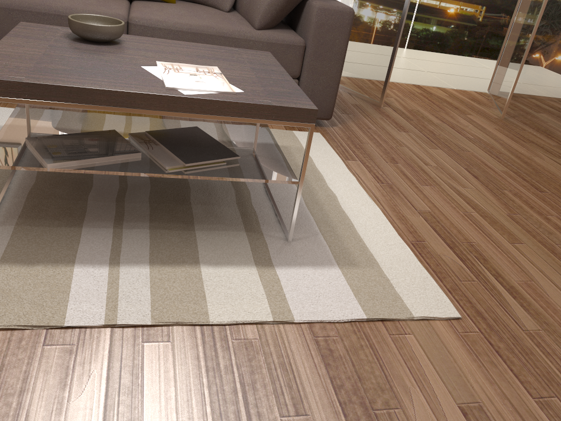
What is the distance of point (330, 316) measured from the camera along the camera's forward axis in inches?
67.6

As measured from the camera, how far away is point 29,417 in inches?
48.2

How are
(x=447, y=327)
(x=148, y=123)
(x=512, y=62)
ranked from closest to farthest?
(x=447, y=327), (x=148, y=123), (x=512, y=62)

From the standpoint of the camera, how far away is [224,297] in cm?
172

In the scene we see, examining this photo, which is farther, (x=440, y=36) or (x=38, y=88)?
(x=440, y=36)

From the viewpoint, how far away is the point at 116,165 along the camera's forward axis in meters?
1.84

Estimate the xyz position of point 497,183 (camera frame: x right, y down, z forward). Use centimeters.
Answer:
(127, -16, 306)

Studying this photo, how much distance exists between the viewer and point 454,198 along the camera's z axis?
2765mm

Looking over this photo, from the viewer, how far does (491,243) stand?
7.81 feet

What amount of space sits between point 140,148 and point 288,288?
78 cm

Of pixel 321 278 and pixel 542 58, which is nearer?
pixel 321 278

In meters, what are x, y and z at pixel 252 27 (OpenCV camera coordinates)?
(-0.16, -1.09, 3.10)

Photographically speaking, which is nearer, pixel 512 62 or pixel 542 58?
pixel 512 62

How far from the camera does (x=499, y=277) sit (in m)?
2.12

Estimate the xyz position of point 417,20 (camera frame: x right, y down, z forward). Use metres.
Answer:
(2.17, -3.00, 8.25)

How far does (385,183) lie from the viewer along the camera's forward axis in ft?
9.17

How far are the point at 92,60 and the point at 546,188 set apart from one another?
8.54 feet

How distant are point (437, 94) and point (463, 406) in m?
3.87

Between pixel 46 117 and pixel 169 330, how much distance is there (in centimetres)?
111

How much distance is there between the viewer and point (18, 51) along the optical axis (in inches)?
72.9

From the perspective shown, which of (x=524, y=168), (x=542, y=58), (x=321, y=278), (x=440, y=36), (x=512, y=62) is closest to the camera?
(x=321, y=278)

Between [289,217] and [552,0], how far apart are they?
13.7 feet

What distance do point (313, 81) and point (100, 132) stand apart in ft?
5.20
